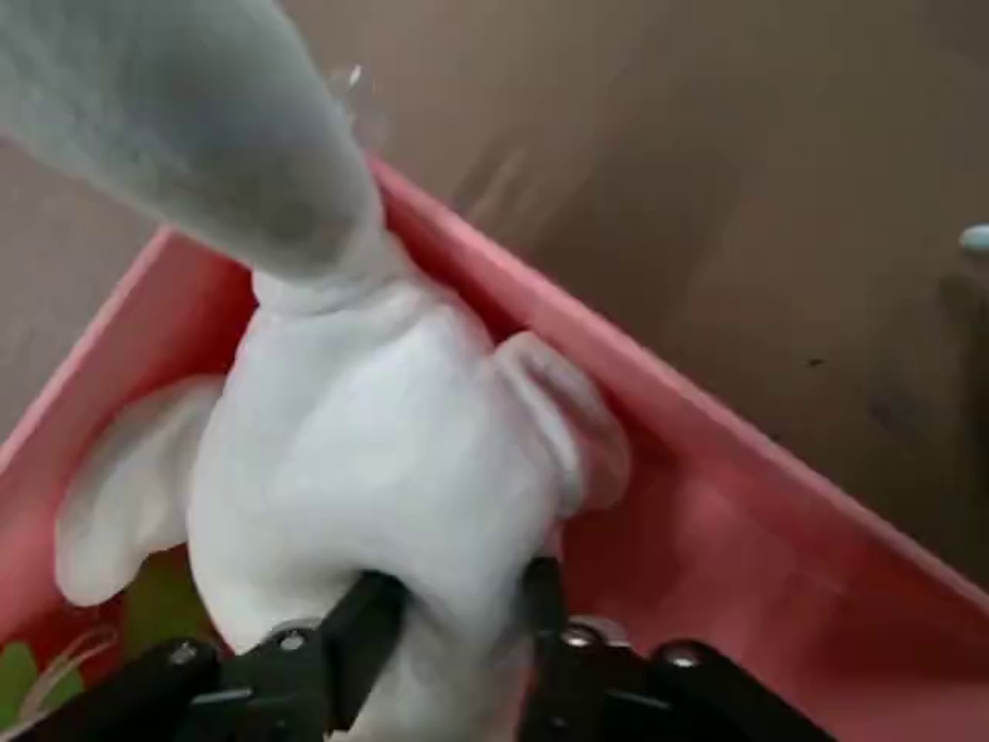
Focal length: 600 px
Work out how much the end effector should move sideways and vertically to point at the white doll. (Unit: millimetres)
21 mm left; 41 mm up.
